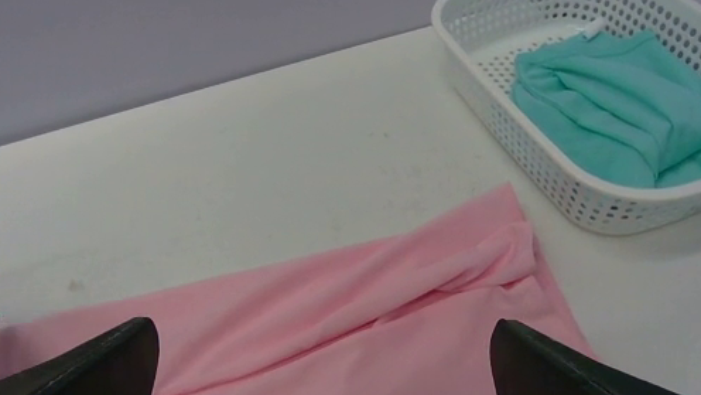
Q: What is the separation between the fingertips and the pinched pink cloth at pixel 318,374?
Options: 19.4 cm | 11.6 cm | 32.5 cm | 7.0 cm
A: 32.5 cm
